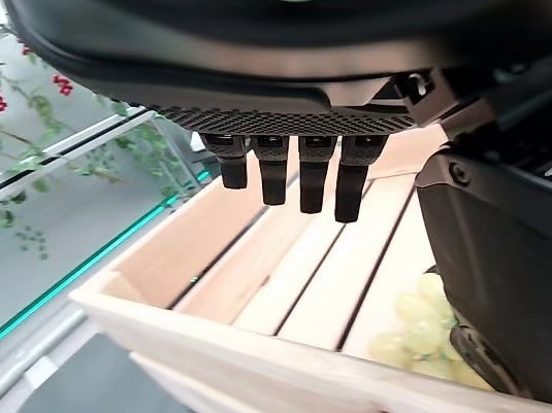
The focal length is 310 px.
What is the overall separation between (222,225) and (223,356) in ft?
0.74

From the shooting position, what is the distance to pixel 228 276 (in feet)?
1.09

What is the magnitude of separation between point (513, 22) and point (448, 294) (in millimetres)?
63

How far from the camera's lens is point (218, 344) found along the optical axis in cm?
12.0

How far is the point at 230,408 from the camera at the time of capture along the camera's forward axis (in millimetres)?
157

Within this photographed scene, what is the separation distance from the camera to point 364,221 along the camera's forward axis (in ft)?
1.19

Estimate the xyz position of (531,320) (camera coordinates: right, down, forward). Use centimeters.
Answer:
(5.0, 2.2, 5.8)

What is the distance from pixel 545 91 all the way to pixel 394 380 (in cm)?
6.8

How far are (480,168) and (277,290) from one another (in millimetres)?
306

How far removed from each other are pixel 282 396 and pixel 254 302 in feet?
0.78

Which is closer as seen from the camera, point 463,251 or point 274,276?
point 463,251

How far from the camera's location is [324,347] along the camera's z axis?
0.25m

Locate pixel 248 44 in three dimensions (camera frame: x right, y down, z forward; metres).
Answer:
(-0.004, -0.024, 0.049)

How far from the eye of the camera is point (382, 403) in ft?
0.25

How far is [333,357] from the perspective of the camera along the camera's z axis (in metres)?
0.09

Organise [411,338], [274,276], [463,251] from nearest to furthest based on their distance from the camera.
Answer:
[463,251] → [411,338] → [274,276]

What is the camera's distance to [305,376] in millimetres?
89

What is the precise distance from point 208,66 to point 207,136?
2.37 inches

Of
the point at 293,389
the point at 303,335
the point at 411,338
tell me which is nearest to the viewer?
the point at 293,389

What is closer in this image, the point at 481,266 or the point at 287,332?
the point at 481,266

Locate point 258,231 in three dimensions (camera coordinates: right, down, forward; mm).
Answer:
(-21, 30, 369)

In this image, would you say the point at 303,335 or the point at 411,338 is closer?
the point at 411,338

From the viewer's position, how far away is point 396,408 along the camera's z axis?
0.07 meters
